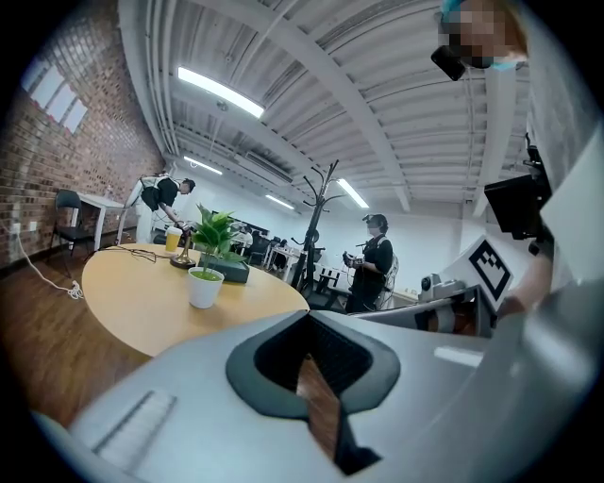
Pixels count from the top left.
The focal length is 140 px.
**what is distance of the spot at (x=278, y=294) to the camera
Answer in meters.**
0.68m

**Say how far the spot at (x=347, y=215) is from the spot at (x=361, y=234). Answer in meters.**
0.79m

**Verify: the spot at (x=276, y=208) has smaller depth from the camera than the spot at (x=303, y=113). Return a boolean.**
false

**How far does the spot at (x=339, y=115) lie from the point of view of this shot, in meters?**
1.61m

